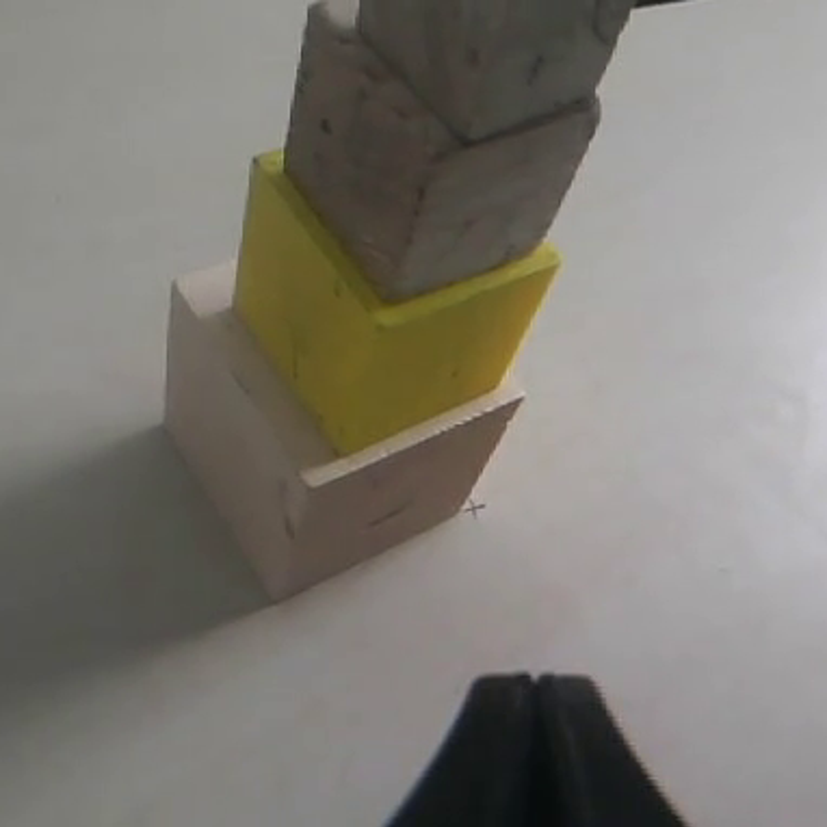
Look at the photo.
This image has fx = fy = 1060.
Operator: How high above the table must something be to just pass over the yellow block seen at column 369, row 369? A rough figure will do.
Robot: Measured up from the table, the highest point of the yellow block seen at column 369, row 369 is at 144 millimetres.
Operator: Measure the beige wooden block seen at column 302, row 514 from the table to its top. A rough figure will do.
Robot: As it sits, the beige wooden block seen at column 302, row 514 is 84 millimetres tall.
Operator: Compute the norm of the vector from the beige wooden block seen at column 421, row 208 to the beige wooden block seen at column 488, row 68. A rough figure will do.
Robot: The distance separating the beige wooden block seen at column 421, row 208 and the beige wooden block seen at column 488, row 68 is roughly 38 millimetres.
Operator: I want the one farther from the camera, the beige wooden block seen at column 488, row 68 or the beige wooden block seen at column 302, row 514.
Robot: Between the beige wooden block seen at column 302, row 514 and the beige wooden block seen at column 488, row 68, the one that lies farther from the camera is the beige wooden block seen at column 302, row 514.
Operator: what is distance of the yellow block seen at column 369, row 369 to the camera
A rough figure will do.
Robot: Relative to the camera, the yellow block seen at column 369, row 369 sits at a depth of 269 millimetres.
